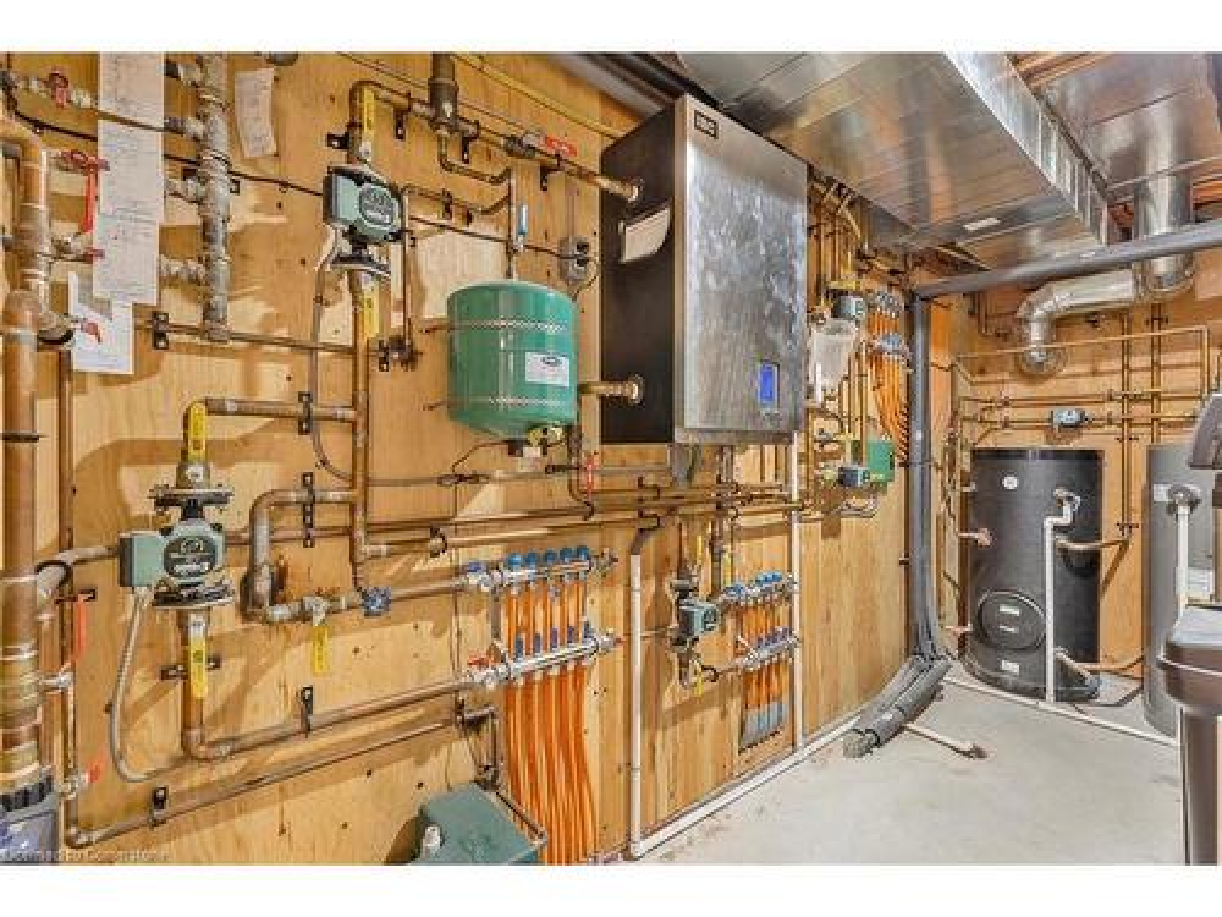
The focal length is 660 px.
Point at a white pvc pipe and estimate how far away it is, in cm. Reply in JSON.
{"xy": [795, 600], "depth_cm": 227.3}
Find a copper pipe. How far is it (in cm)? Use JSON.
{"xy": [64, 595], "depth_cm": 112.7}
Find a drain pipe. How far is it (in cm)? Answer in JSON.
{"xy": [917, 570], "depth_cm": 285.4}
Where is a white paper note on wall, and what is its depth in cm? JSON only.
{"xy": [130, 172], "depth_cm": 115.9}
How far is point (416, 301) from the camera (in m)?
1.475
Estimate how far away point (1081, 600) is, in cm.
275.1
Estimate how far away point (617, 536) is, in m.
1.819
